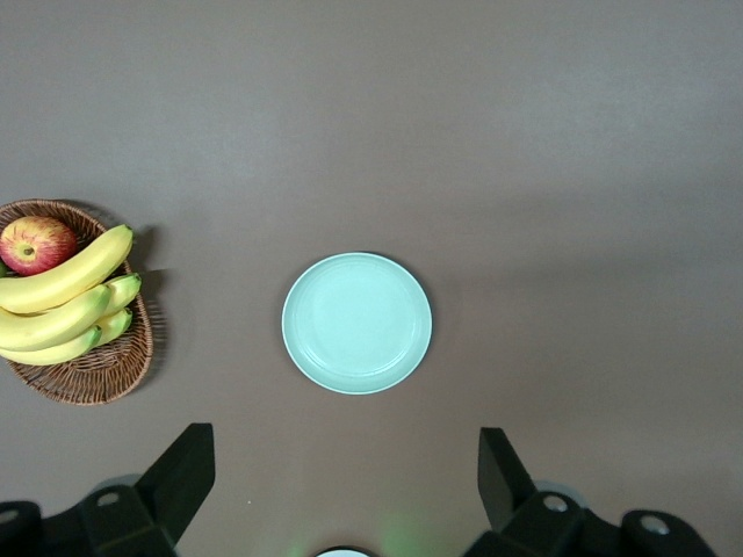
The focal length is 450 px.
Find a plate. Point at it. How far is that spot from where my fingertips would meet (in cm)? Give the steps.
Where the fingertips would meet: pixel (346, 453), depth ≈ 16.4 cm
Plate: pixel (355, 323), depth ≈ 61.9 cm
Forward = object depth - fingertip depth = 61.9 - 16.4 = 45.5 cm
Right of the fingertips ≈ -1.6 cm
Down from the fingertips ≈ -0.8 cm
Straight-line distance = √(forward² + right² + down²) = √(45.5² + (-1.6)² + (-0.8)²) = 45.5 cm
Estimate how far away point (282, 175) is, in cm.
57.5
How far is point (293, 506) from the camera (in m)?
0.69
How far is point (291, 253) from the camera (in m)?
0.60
